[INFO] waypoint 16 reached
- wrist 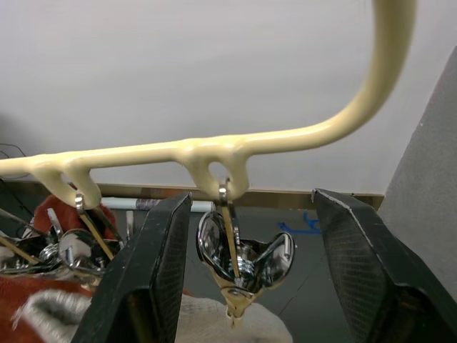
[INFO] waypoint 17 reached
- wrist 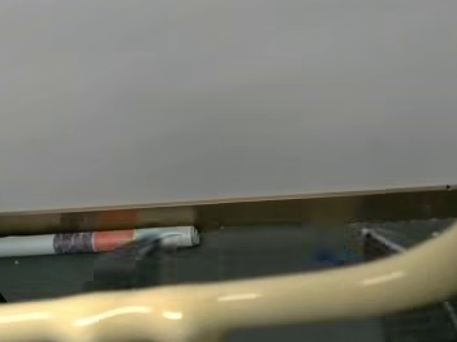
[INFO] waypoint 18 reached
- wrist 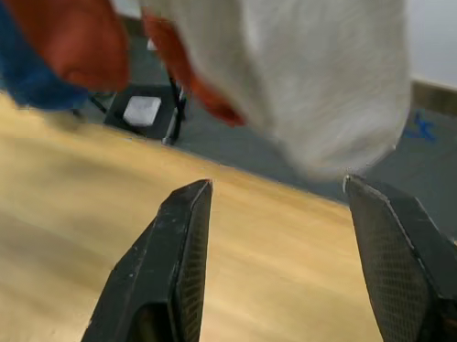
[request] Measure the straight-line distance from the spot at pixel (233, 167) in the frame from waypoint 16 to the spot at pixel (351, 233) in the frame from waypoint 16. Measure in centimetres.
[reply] about 4.5 cm
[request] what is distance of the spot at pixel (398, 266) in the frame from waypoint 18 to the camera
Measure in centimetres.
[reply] about 6.8 cm
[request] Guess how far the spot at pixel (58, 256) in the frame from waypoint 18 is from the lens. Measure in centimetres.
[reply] about 32.0 cm
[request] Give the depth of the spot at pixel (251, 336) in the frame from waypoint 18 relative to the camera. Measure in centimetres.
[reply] about 26.3 cm
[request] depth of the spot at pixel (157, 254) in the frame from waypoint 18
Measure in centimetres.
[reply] about 6.7 cm
